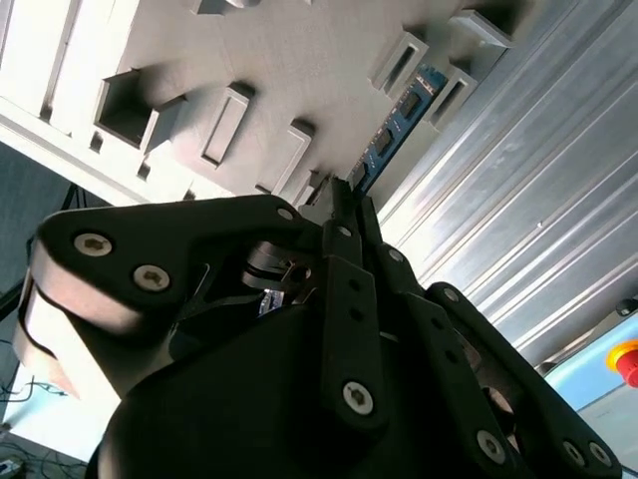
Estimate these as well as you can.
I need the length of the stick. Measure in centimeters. 5 centimetres
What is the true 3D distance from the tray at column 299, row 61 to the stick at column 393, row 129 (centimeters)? 13 centimetres
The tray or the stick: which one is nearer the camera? The stick
